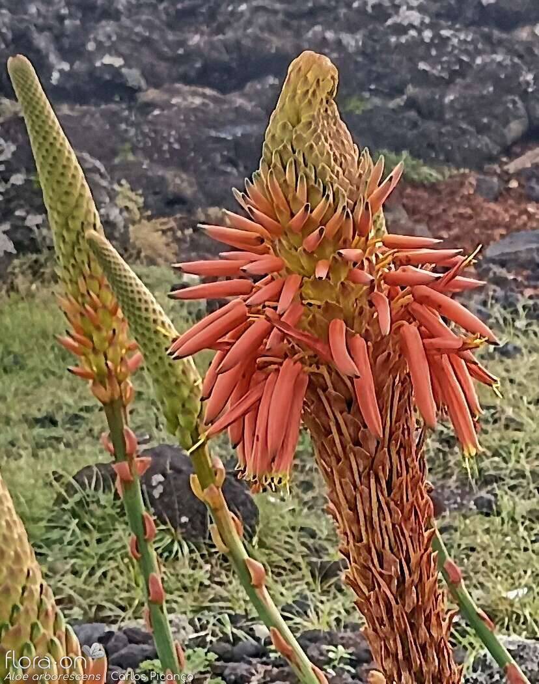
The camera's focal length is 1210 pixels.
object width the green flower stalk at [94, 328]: 0.032 m.
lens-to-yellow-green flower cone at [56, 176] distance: 0.587 m.
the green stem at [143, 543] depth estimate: 0.613 m.
